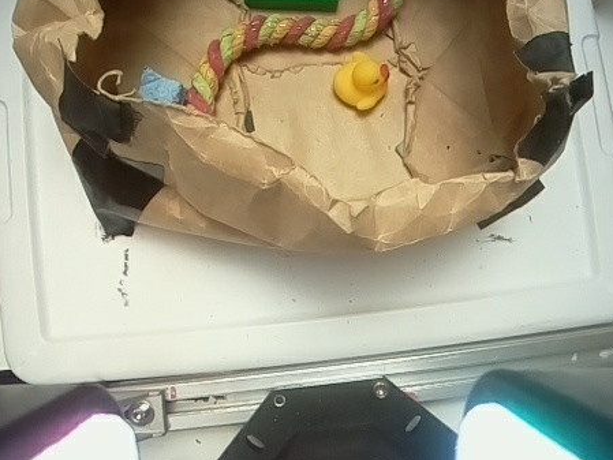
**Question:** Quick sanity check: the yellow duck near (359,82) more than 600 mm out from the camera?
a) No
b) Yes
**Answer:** a

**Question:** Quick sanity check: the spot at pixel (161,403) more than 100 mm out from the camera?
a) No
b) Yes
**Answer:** b

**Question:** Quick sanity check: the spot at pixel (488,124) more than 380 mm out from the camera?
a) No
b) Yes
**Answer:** a

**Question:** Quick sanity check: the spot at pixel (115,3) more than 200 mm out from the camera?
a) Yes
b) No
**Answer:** a

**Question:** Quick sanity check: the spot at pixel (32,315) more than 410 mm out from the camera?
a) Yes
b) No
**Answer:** b

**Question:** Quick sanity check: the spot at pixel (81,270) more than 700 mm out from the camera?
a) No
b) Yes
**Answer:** a

